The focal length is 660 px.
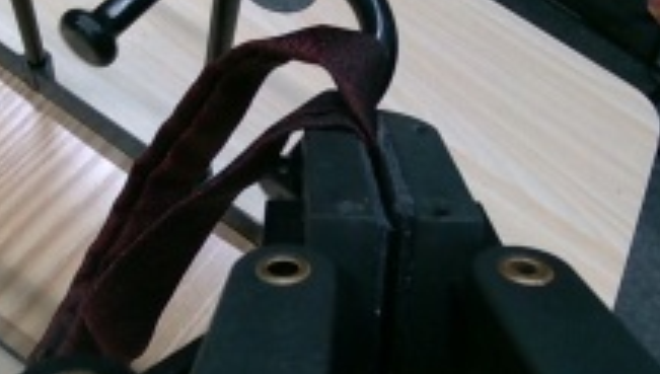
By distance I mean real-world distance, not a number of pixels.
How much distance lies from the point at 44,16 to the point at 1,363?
17.6cm

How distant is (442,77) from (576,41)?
41.32 inches

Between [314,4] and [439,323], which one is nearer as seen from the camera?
[439,323]

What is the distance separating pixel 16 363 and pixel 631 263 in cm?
108.3

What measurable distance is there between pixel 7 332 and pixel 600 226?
302 mm

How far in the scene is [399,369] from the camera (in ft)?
0.28

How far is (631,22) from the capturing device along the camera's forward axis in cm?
139.0

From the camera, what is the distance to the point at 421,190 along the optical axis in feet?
0.28

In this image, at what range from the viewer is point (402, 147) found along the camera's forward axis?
0.317 ft

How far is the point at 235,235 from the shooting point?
0.30m

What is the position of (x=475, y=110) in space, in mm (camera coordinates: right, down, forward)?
(85, -45, 387)

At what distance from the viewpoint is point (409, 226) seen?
80 mm

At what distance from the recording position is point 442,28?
0.41 m

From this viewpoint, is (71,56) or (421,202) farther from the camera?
(71,56)

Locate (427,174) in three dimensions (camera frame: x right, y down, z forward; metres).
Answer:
(0.013, -0.002, 0.090)

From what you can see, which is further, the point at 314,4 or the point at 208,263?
the point at 314,4

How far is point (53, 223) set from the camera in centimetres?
28.5

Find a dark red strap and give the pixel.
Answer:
(180, 202)
